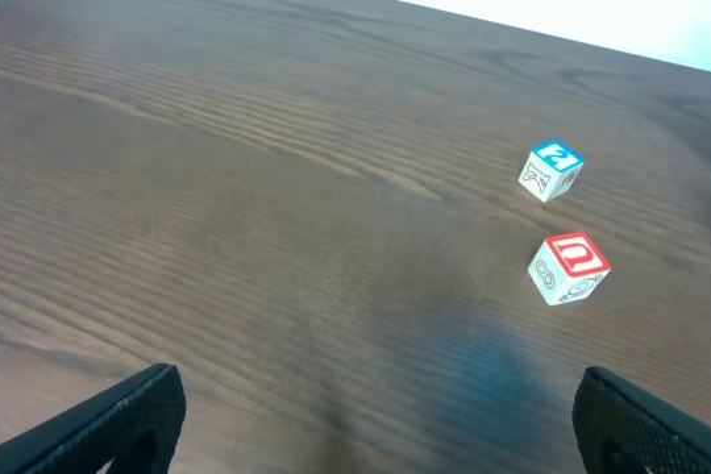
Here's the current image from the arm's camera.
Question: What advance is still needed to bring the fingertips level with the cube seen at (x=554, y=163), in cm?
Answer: ~23cm

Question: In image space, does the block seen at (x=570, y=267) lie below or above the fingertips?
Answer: Above

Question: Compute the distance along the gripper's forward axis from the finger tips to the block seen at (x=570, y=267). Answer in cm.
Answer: ~14cm

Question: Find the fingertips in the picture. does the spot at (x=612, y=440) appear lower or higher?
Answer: Lower

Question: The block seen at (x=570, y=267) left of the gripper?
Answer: No

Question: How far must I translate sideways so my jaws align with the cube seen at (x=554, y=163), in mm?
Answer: 129mm to the right

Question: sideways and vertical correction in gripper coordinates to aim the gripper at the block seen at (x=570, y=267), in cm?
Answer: 11cm to the right / 5cm down

